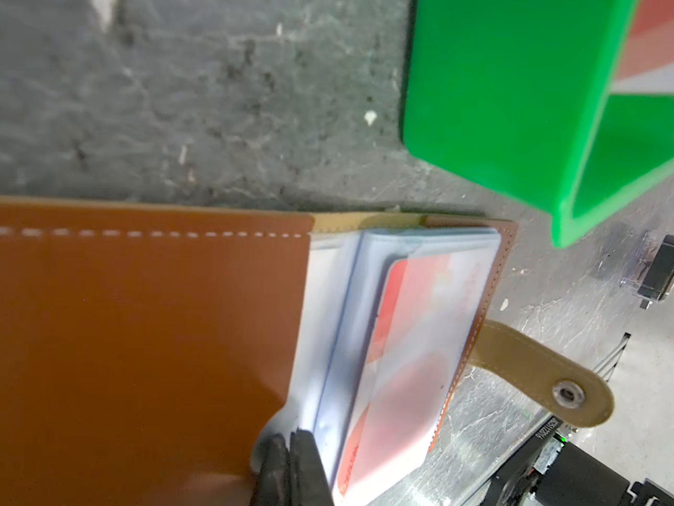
What's the camera's distance to point 186,346? No need to be exact.
=> 63 mm
What's the camera depth reading for point 297,1? No need to be exact.
=> 62 mm
Find the depth of point 446,472. No need to be exact.
=> 220 mm
is point 221,330 further away than 40 mm from cam
=> yes
